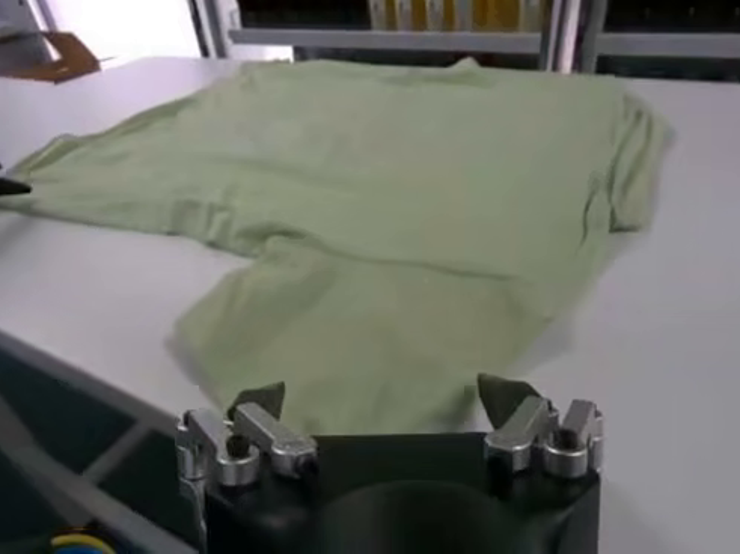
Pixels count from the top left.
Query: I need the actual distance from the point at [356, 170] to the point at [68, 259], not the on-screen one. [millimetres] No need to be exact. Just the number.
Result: 240
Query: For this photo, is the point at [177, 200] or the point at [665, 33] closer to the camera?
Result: point at [177, 200]
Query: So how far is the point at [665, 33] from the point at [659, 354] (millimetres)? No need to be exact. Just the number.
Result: 951
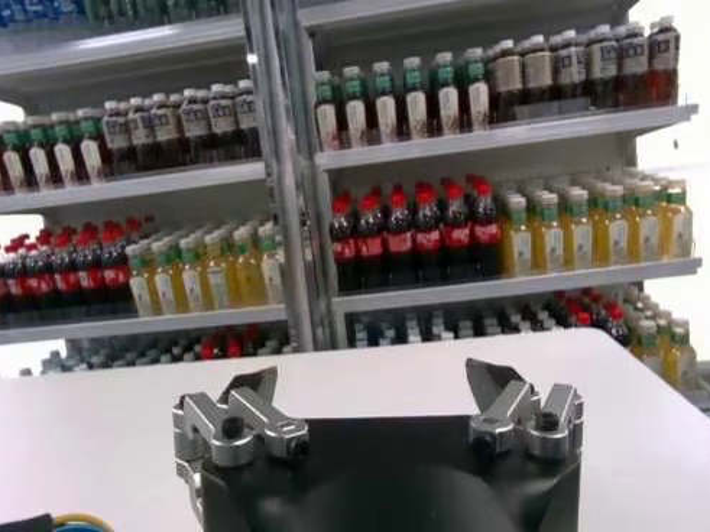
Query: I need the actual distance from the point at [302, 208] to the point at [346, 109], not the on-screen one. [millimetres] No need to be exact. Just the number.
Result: 277
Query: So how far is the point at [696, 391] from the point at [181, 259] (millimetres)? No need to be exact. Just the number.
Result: 1339
